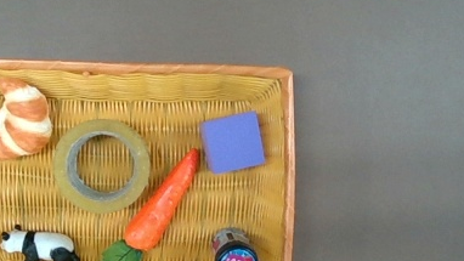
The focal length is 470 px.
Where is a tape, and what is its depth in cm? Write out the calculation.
Location: (102, 202)
Edges: (54, 166), (150, 166)
Apparent size = 150 - 54 = 96 px
Physical size: about 11.1 cm
Depth = focal length * physical size / apparent size = 470 * 11.1 / 96 = 54.3 cm
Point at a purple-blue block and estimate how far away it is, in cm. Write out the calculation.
Location: (232, 141)
Edges: (204, 148), (260, 137)
Apparent size = sqrt((260 - 204)^2 + (148 - 137)^2) = 57 px
Physical size: about 6.4 cm
Depth = focal length * physical size / apparent size = 470 * 6.4 / 57 = 52.8 cm
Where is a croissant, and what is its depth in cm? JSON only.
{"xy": [20, 131], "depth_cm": 53.8}
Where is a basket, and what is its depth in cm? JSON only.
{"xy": [162, 101], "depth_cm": 58.4}
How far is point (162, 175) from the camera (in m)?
0.600
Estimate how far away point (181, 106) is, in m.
0.587
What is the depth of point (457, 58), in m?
0.590
